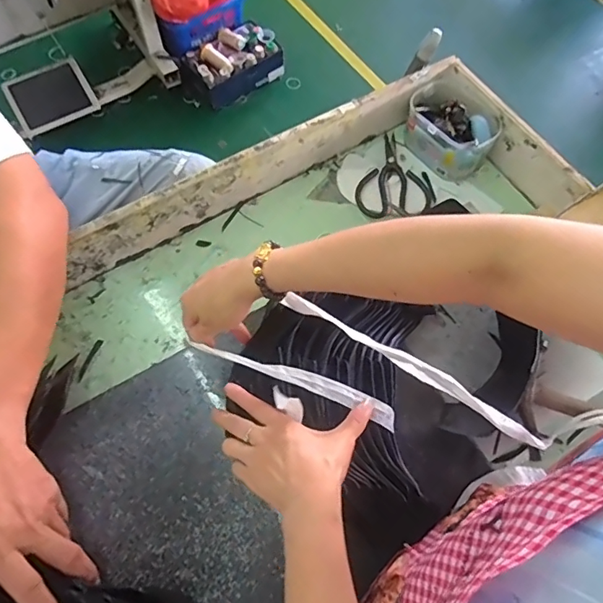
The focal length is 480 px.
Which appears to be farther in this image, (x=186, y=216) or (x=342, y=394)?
(x=186, y=216)

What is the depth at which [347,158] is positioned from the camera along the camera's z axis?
2.429 ft

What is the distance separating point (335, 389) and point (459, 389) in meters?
0.121

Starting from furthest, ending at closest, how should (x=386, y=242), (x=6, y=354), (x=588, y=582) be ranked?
(x=6, y=354), (x=386, y=242), (x=588, y=582)

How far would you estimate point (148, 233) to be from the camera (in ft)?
2.162

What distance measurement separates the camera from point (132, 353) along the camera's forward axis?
2.049 feet

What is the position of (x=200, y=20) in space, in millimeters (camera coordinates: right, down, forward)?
(-340, -952, 1627)

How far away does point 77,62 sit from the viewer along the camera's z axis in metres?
1.693

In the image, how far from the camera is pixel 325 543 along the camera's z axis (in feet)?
1.194

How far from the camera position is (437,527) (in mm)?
467

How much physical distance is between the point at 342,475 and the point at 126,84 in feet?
5.703

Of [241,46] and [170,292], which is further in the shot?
[241,46]

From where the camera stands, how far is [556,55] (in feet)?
6.170

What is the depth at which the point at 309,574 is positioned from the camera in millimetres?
348

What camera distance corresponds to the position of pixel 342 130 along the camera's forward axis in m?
0.703

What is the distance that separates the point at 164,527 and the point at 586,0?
2405 mm

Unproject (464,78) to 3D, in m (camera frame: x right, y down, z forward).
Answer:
(0.238, -0.325, 0.700)

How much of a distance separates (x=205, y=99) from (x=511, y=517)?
172.8 centimetres

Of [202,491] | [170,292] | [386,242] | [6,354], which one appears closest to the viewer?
[386,242]

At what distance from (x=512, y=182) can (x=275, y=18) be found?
1.630m

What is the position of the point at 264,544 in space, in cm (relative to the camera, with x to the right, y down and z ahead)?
(-4.0, 25.9, 51.3)

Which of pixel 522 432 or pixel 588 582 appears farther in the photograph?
pixel 522 432

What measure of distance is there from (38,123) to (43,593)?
167.1 centimetres
